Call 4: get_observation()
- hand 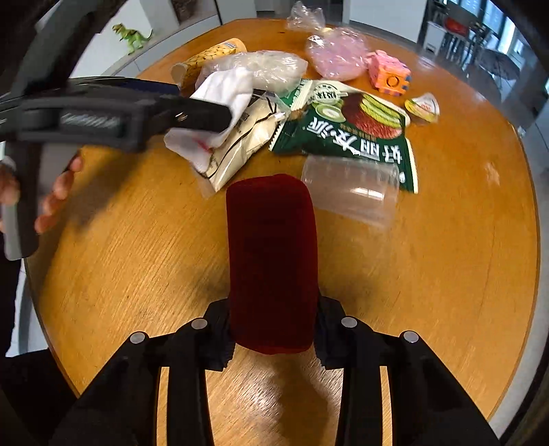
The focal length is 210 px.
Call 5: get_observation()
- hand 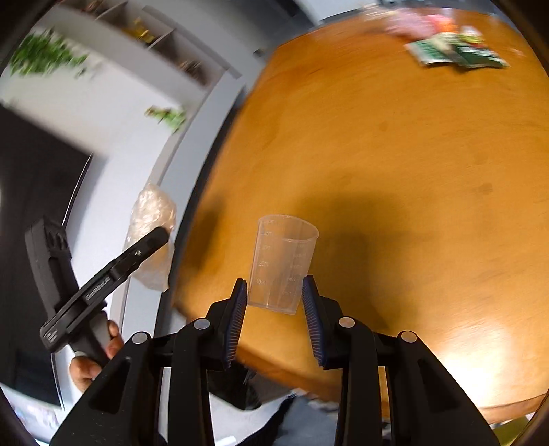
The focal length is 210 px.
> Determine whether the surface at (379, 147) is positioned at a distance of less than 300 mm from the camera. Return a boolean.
true
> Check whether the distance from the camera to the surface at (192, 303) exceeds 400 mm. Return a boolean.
false
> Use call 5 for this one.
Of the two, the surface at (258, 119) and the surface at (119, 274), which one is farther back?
surface at (258, 119)
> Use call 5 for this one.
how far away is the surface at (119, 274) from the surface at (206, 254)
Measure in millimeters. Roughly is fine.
157
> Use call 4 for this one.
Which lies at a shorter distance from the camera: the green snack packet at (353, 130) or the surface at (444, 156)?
green snack packet at (353, 130)
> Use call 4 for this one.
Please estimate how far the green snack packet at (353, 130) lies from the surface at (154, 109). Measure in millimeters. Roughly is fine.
123
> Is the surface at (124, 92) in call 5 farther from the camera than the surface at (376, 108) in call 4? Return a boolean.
true
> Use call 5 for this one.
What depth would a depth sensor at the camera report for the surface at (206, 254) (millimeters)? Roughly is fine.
273
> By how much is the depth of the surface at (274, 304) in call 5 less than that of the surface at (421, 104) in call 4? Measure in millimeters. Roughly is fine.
33
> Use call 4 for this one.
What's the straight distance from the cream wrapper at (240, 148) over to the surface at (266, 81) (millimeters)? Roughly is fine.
68
